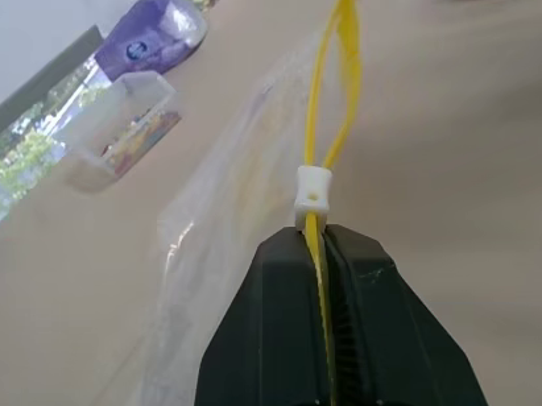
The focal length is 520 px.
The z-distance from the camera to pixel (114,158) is 41.9 cm.
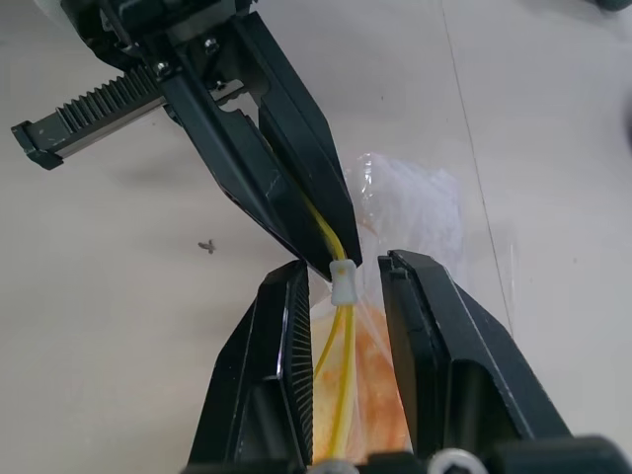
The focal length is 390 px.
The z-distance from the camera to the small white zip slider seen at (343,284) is 10.1 cm.
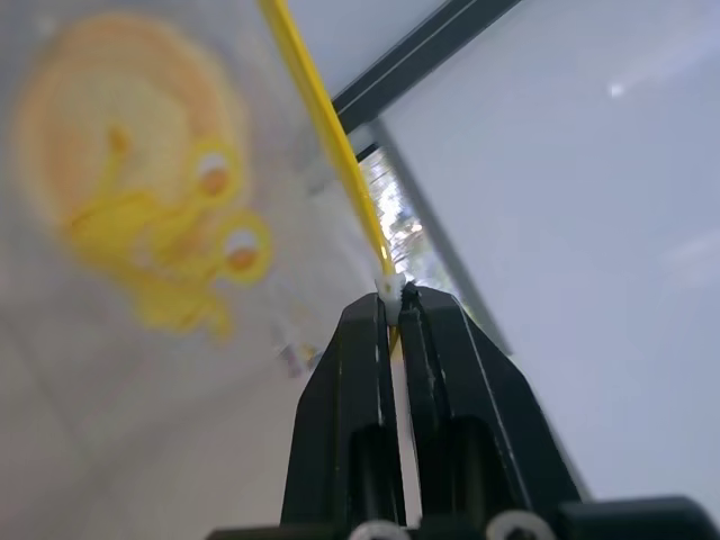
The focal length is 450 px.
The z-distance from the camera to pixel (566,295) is 69.1 cm.
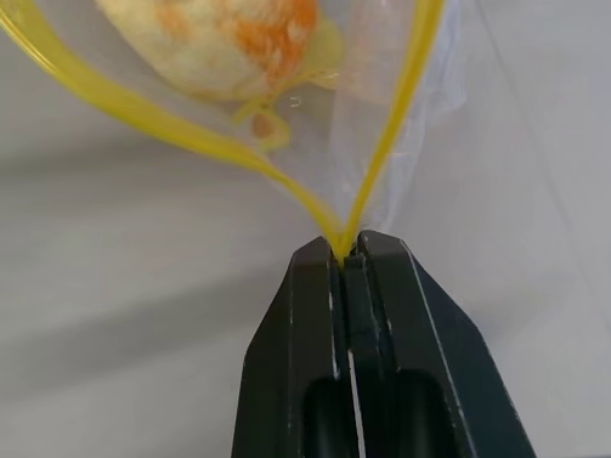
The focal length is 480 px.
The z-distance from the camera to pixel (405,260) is 7.7 cm.
